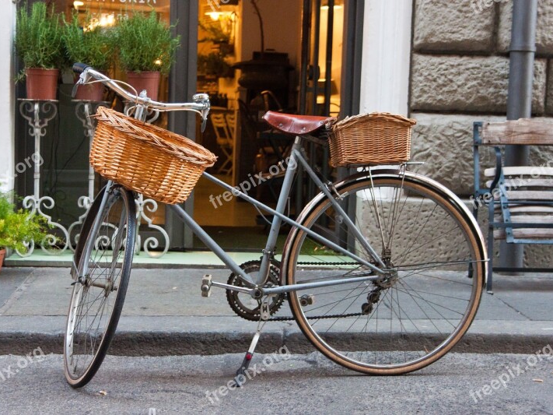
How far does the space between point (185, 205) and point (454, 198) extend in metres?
4.85

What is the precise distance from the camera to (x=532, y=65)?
37.0ft

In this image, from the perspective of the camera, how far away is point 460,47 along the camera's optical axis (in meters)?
11.6

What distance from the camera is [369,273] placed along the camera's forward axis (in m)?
7.72

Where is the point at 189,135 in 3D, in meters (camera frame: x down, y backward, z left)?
(-0.51, -12.04, 0.62)

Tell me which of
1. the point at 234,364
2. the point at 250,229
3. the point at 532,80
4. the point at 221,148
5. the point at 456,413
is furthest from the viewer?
the point at 221,148

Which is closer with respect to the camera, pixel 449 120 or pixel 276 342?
pixel 276 342

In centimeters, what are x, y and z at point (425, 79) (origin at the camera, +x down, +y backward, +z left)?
(-88, -1155, -103)

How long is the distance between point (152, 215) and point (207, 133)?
823cm

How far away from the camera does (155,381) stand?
7677mm

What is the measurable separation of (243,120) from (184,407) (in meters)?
11.1

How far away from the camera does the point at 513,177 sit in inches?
447

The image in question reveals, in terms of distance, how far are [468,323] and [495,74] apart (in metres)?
4.19

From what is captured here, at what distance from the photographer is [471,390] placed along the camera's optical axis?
755 centimetres

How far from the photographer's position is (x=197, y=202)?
18.4 m

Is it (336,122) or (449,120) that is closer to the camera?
(336,122)

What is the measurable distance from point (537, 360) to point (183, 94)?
14.2ft

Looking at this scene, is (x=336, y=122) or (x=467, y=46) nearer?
(x=336, y=122)

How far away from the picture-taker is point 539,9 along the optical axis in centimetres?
1156

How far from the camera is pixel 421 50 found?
456 inches

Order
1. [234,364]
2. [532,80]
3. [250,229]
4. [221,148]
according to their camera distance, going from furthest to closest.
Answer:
[221,148] > [250,229] > [532,80] > [234,364]

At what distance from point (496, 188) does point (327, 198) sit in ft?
11.6

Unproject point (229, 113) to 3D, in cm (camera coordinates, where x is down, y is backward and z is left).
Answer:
(-111, -1973, 55)
